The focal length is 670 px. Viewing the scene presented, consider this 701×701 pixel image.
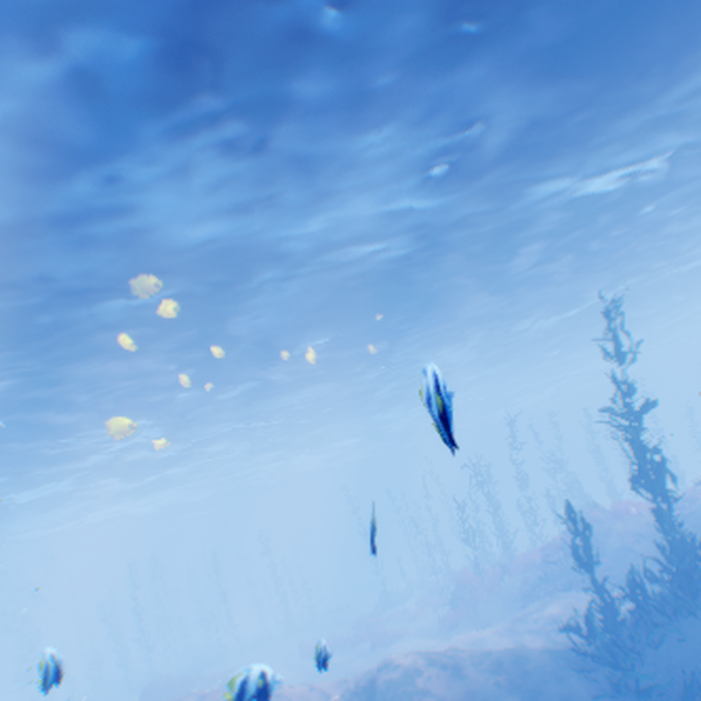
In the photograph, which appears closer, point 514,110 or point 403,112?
point 403,112

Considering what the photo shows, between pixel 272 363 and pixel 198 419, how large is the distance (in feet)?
25.3

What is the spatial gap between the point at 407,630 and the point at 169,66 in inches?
1094

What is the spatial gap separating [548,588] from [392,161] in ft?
53.2

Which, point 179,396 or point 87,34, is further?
point 179,396

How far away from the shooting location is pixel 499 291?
88.5ft

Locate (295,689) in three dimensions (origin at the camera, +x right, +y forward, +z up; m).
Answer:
(-1.21, 15.25, -7.92)

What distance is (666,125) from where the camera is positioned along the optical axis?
54.3 ft

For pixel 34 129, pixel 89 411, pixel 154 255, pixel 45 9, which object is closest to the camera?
pixel 45 9

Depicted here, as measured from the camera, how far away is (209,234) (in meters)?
15.3

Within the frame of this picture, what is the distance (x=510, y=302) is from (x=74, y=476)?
24534 millimetres

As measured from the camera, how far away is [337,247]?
17938mm

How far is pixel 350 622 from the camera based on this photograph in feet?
129

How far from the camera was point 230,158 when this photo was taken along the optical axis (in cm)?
1273

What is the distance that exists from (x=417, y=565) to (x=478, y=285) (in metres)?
27.0

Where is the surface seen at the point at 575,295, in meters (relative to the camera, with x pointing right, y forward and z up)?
(11.03, 31.93, 2.56)

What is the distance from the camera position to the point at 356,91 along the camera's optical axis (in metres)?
11.9

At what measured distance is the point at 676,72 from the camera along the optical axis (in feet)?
46.7

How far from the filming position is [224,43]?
9991 mm

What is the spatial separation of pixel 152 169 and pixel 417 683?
37.7ft

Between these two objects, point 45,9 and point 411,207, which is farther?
point 411,207

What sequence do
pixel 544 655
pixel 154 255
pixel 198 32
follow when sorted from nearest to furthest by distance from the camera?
pixel 198 32 → pixel 544 655 → pixel 154 255

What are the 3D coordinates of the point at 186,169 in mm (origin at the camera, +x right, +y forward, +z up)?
(-2801, 12660, 3128)
